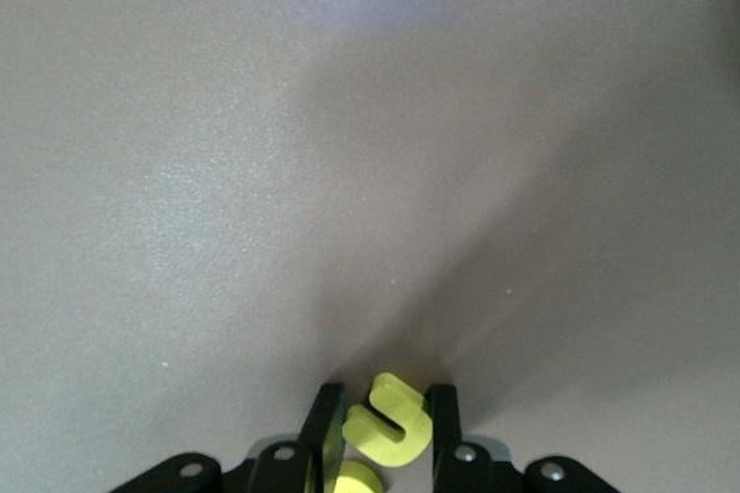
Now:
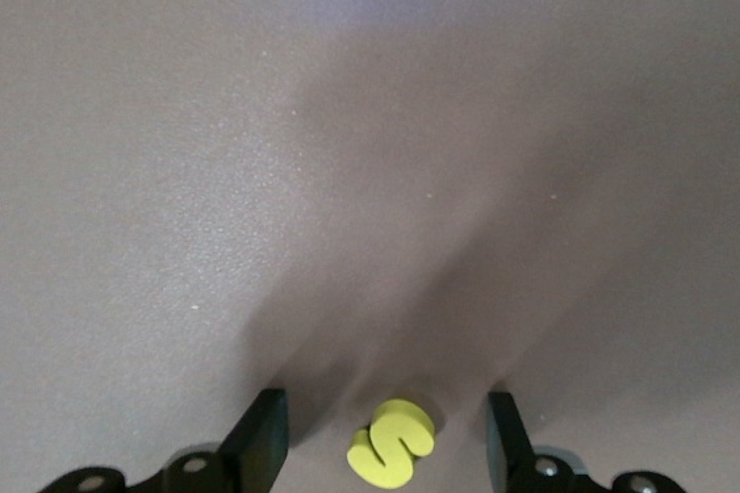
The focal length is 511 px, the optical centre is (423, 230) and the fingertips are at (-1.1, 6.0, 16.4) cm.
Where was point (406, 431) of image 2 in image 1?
[353, 492]
